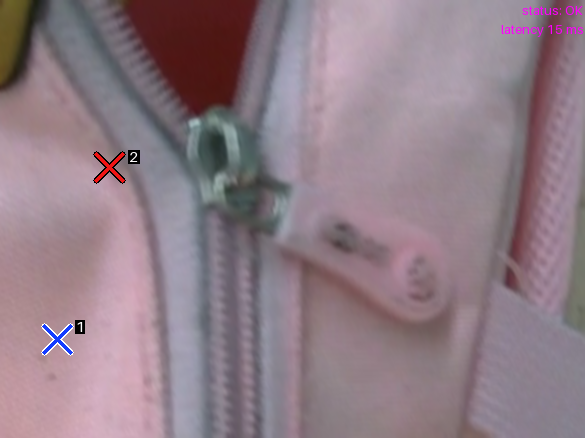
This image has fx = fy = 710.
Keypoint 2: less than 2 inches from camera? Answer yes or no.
No
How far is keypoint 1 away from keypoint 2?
1.0 inches
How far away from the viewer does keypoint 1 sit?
3.7 inches
